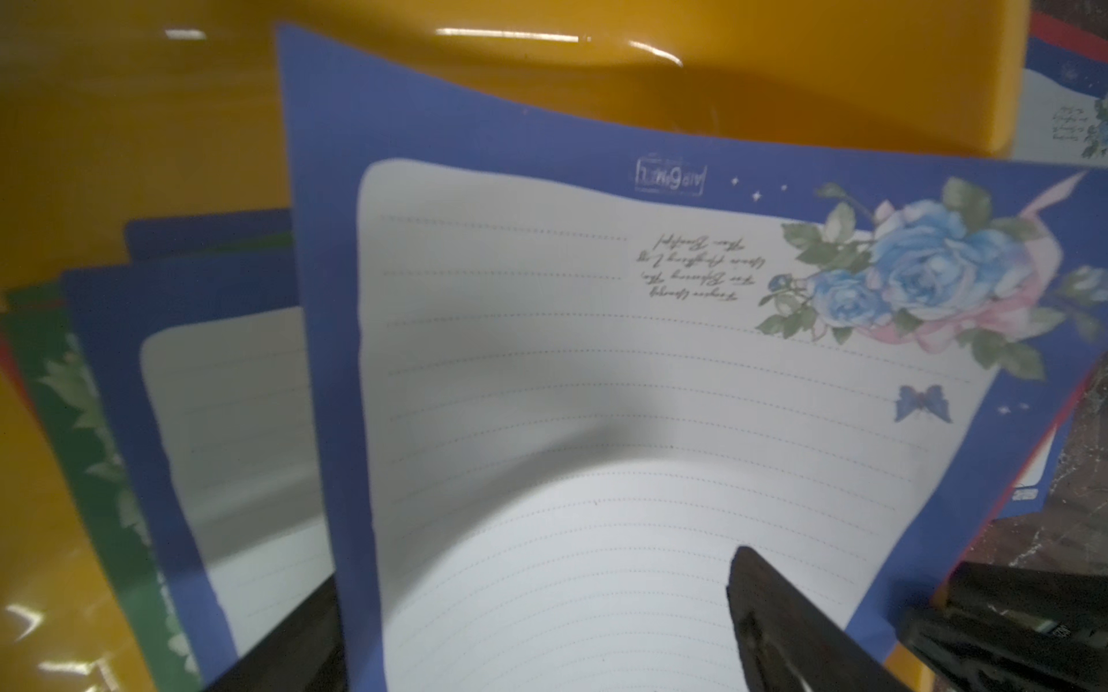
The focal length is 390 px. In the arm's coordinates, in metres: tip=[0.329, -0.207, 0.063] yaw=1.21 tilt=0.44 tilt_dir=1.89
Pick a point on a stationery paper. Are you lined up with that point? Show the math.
Stationery paper: pixel (690, 416)
Going straight down, the gripper lands at: (521, 495)
Error right in the image ≈ 0.051 m
Error up in the image ≈ 0.024 m
Image right, in the arm's axes = (cos(yaw), sin(yaw)) = (cos(1.21), sin(1.21)) = (0.353, 0.936)
Image up, in the arm's axes = (-sin(yaw), cos(yaw)) = (-0.936, 0.353)
Move = error right · image right + error up · image up = 0.051 · (0.353, 0.936) + 0.024 · (-0.936, 0.353) = (-0.004, 0.056) m
New position = tip + move = (0.329, -0.207) + (-0.004, 0.056) = (0.325, -0.151) m
Length of the move = √((-0.004)² + 0.056²) = 0.056 m
Lined up (within 0.02 m)? 0.056 ≥ 0.02, so no
